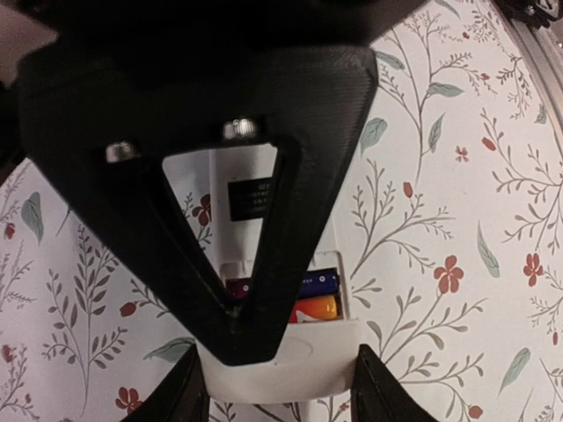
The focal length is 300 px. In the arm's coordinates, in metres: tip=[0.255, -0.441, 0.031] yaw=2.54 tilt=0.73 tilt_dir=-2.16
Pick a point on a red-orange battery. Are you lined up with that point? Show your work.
Red-orange battery: at (321, 308)
Spot straight below the gripper: (280, 361)
Gap right in the image ≈ 0.017 m
Gap up in the image ≈ 0.018 m
Image right, in the arm's axes = (cos(yaw), sin(yaw)) = (cos(2.54), sin(2.54)) = (-0.824, 0.566)
Image up, in the arm's axes = (-sin(yaw), cos(yaw)) = (-0.566, -0.824)
Move = gap right × image right + gap up × image up = 0.017 × (-0.824, 0.566) + 0.018 × (-0.566, -0.824) = (-0.024, -0.005) m
Goal = tip + move = (0.255, -0.441) + (-0.024, -0.005) = (0.231, -0.446) m
Distance to move = √((-0.024)² + (-0.005)²) = 0.025 m
Lined up (within 0.02 m)? 0.025 ≥ 0.02, so no
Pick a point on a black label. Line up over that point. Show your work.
Black label: at (249, 195)
Spot straight below the gripper: (280, 361)
Gap right in the image ≈ -0.012 m
Gap up in the image ≈ 0.063 m
Image right, in the arm's axes = (cos(yaw), sin(yaw)) = (cos(2.54), sin(2.54)) = (-0.824, 0.566)
Image up, in the arm's axes = (-sin(yaw), cos(yaw)) = (-0.566, -0.824)
Move = gap right × image right + gap up × image up = -0.012 × (-0.824, 0.566) + 0.063 × (-0.566, -0.824) = (-0.026, -0.059) m
Goal = tip + move = (0.255, -0.441) + (-0.026, -0.059) = (0.229, -0.500) m
Distance to move = √((-0.026)² + (-0.059)²) = 0.064 m
Already lined up (within 0.02 m)? 0.064 ≥ 0.02, so no
